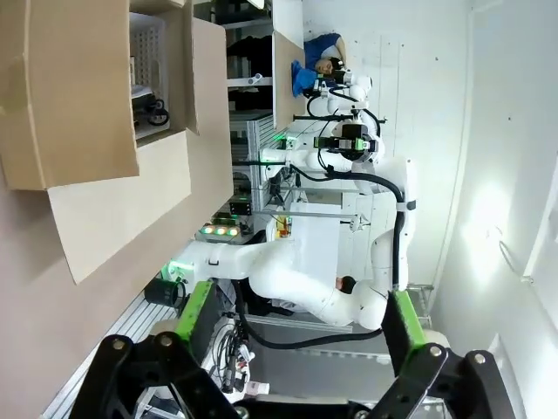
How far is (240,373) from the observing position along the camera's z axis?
1.376 m

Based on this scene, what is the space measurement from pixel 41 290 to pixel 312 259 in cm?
180.8

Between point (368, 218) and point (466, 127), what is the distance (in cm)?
145.6

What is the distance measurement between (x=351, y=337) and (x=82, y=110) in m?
1.117

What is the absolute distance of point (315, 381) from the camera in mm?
2637

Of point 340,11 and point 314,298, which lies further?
point 340,11

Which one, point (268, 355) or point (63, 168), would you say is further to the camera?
point (268, 355)

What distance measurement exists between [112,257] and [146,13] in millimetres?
461

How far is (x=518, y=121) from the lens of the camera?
6.015ft

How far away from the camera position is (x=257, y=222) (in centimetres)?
209.2

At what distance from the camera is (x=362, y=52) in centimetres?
282.5

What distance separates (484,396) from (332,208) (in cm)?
202.4

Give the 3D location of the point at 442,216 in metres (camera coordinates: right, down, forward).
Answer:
(1.833, 0.024, 3.236)

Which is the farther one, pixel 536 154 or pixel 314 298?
pixel 536 154

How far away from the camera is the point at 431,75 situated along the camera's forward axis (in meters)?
2.720

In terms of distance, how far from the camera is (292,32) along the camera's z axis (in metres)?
1.968

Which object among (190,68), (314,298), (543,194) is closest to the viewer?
(190,68)

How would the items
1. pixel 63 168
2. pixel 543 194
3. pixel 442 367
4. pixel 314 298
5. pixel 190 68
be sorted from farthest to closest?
pixel 543 194 > pixel 314 298 > pixel 190 68 > pixel 63 168 > pixel 442 367

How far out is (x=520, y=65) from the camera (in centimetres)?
167.6

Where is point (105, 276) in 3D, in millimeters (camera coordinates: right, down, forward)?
(-320, 115, 518)

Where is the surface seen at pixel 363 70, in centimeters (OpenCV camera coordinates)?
(84.7, -144.6, 289.5)

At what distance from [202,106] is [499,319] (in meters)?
2.559

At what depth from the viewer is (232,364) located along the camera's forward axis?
127.6 centimetres
